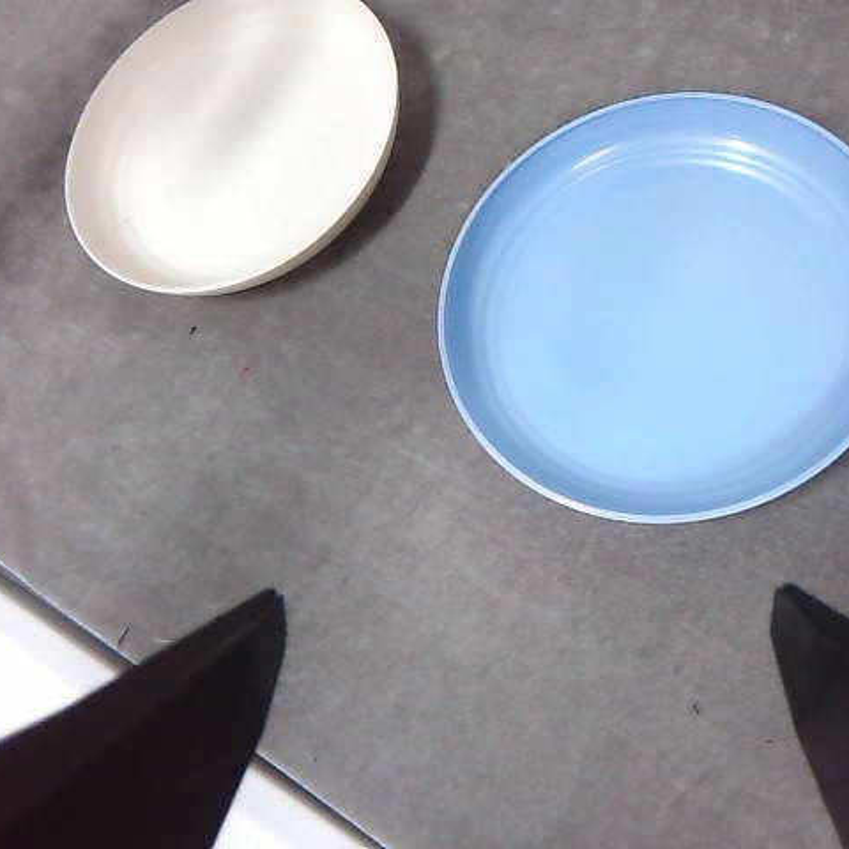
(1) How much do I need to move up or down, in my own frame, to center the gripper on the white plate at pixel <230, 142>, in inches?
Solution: 2.2in up
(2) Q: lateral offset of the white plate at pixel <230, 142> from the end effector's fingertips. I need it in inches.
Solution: 6.5in left
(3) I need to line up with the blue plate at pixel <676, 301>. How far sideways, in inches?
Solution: 2.6in right
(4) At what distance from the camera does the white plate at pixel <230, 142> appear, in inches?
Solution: 17.6in
